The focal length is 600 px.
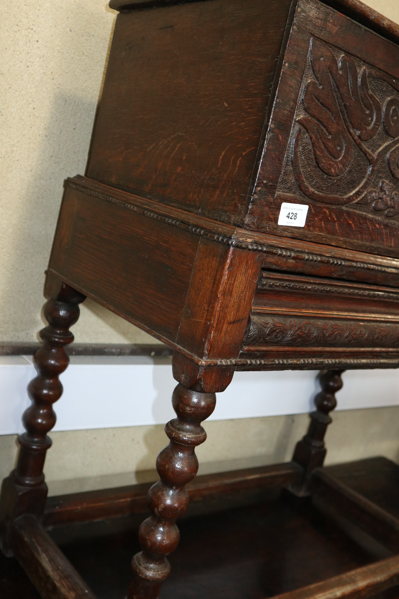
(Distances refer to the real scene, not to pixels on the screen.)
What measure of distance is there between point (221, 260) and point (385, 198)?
434mm

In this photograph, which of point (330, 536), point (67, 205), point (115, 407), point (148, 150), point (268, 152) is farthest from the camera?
point (330, 536)

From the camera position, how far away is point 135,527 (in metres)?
1.65

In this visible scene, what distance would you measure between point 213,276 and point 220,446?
120 cm

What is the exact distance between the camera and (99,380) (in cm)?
153

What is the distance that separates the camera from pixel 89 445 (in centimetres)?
165

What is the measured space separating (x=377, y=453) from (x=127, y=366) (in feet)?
4.85

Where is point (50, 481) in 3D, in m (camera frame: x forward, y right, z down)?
(1.61, -0.39, 0.48)

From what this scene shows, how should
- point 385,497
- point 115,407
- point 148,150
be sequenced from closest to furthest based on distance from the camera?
point 148,150
point 115,407
point 385,497

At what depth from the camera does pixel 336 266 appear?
102 centimetres

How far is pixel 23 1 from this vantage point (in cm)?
124

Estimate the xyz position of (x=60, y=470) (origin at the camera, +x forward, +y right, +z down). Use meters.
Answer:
(1.63, -0.37, 0.46)

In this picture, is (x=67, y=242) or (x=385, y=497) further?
(x=385, y=497)

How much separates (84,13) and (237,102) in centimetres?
61

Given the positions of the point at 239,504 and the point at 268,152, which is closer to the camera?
the point at 268,152

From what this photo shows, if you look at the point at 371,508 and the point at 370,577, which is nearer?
the point at 370,577

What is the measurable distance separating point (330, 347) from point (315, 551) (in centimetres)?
95

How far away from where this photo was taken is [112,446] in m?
1.70

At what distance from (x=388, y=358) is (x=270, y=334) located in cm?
39

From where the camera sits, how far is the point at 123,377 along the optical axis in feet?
5.14

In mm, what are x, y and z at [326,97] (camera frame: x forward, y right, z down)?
(953, 202, -321)

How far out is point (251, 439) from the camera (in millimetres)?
2058

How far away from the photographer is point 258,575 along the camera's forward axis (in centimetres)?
160
